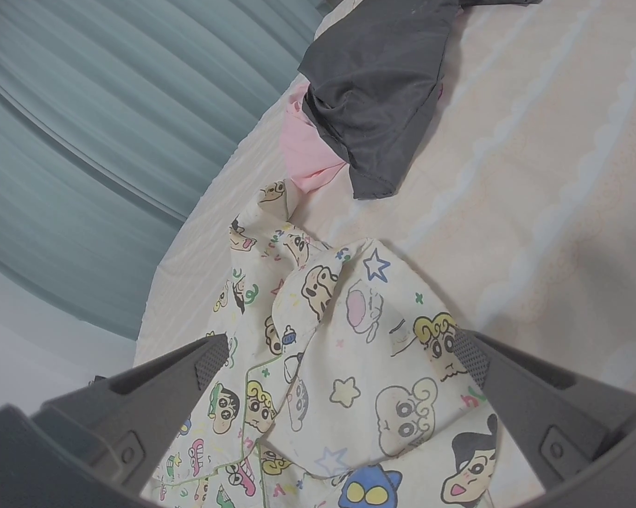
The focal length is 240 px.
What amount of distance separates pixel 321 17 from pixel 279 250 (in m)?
1.622

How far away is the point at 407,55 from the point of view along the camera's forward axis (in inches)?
7.20

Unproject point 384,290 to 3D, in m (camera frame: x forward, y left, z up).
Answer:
(0.172, -0.048, -0.027)

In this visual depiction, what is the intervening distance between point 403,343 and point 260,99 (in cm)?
146.7

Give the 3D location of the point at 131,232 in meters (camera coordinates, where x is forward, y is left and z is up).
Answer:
(1.437, 1.301, 0.109)

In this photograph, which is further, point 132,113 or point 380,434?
point 132,113

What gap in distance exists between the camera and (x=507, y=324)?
10.9cm

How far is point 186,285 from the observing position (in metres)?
0.614

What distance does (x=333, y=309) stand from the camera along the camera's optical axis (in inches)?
7.75

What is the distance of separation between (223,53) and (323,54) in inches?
47.20

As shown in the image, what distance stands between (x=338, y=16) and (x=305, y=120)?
0.731m

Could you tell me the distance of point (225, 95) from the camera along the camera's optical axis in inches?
44.50

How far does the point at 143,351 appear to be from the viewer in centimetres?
77.1

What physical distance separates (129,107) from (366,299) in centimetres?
160.9

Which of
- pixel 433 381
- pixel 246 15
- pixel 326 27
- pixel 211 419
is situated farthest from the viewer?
pixel 246 15

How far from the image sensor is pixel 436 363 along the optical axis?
0.125 metres

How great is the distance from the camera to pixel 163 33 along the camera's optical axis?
0.815 m

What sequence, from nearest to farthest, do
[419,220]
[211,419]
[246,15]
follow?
[419,220] < [211,419] < [246,15]

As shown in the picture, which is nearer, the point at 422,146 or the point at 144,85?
the point at 422,146

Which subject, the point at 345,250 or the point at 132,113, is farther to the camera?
the point at 132,113

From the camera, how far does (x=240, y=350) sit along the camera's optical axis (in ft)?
0.834

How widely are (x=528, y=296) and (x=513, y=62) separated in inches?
9.23

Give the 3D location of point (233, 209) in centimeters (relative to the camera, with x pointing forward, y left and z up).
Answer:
(58.6, 21.5, 10.9)
